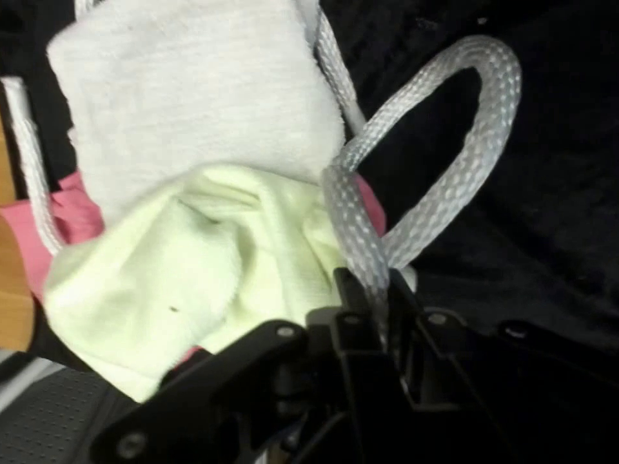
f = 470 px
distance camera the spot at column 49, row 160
It's roughly 347 mm from the lens.
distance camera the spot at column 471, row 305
It's roughly 343 mm from the lens.
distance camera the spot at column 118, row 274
It's roughly 281 mm from the lens.
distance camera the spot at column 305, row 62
It's roughly 231 mm from the lens.
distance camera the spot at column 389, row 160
It's roughly 308 mm from the lens.
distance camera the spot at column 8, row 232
It's roughly 392 mm from the lens.
